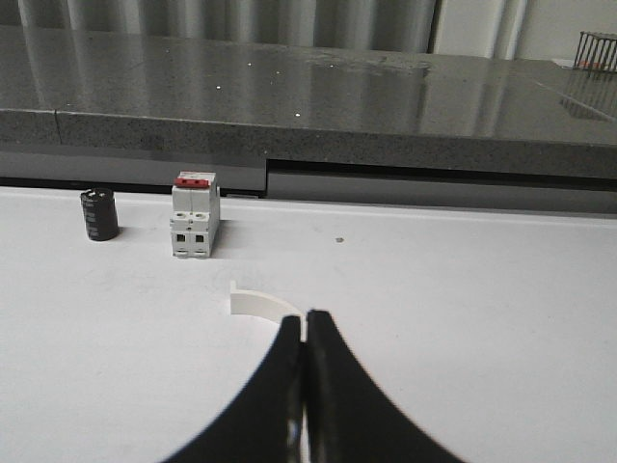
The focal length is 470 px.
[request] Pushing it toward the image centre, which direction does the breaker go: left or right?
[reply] right
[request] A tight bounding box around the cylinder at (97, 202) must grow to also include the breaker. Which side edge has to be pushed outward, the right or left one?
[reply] right
